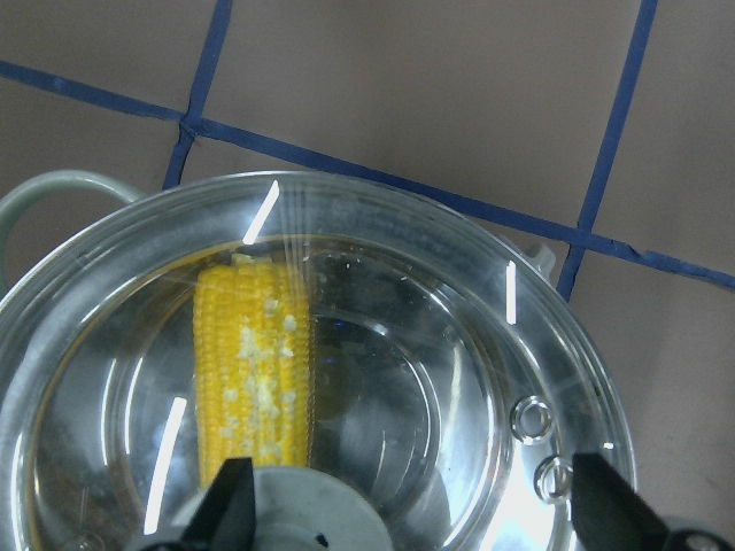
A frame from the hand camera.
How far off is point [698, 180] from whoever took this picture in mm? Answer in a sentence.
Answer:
By my estimate, point [698, 180] is 321 mm from the camera.
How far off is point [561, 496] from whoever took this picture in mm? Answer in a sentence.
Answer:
By my estimate, point [561, 496] is 203 mm from the camera.
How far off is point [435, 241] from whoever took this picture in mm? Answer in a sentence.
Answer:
By my estimate, point [435, 241] is 189 mm from the camera.
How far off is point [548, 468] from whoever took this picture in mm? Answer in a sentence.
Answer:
By my estimate, point [548, 468] is 206 mm from the camera.
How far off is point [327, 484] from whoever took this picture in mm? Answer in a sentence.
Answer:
By my estimate, point [327, 484] is 155 mm from the camera.
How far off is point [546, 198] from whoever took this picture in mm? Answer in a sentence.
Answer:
By my estimate, point [546, 198] is 318 mm from the camera.
